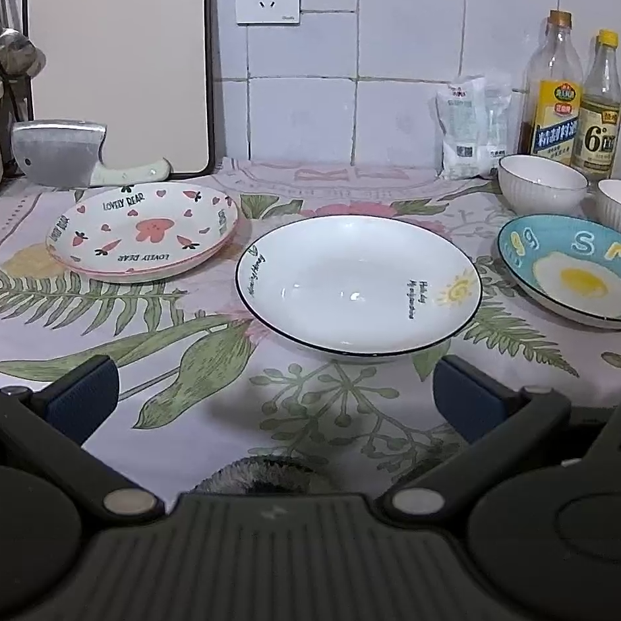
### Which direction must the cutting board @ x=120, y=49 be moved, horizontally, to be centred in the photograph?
Right.

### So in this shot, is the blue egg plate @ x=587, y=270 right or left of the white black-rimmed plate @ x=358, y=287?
Right.

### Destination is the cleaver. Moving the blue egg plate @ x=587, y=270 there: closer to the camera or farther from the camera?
Farther.

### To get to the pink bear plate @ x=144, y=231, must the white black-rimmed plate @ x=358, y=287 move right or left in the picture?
Left.

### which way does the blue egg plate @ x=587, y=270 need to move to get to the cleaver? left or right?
Left.

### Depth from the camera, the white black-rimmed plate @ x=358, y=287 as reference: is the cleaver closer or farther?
Farther.

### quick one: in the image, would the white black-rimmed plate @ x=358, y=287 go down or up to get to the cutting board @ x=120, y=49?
Up.

